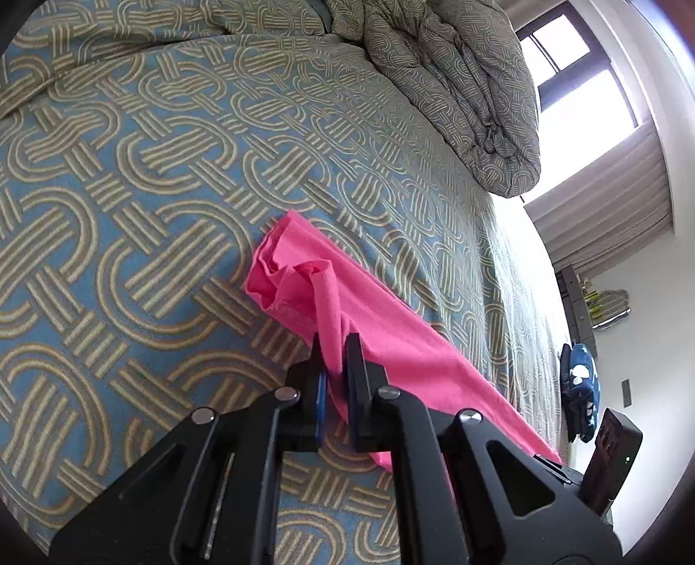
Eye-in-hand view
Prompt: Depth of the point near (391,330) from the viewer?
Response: Roughly 176 millimetres from the viewpoint.

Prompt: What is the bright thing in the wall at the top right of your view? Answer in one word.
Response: Window

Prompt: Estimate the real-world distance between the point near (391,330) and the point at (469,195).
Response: About 426 millimetres.

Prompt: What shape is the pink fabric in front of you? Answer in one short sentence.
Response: It is a long strip, bunched up near your gripper's fingertips.

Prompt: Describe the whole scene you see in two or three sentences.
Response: Your black gripper is over a bed covered in blue fabric with a tan geometric pattern, with its fingertips at a piece of pink cloth. A bunched-up patterned comforter lies farther back on the bed. A pale wall and a few household items are visible on the right.

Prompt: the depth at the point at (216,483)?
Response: Somewhere near 54 millimetres.

